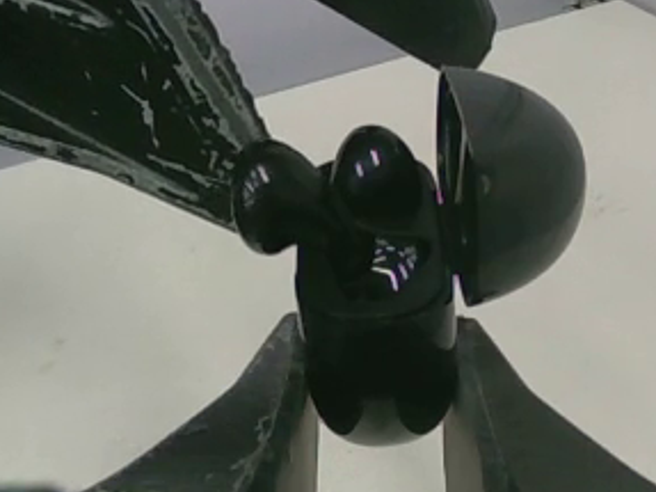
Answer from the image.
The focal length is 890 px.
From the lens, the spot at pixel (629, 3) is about 824 mm away.
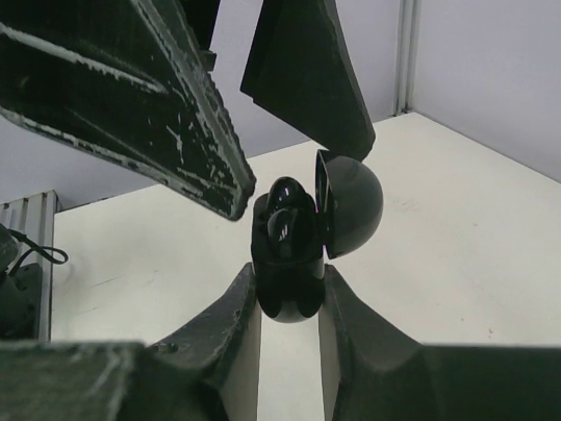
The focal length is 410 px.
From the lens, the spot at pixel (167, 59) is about 102 mm away.
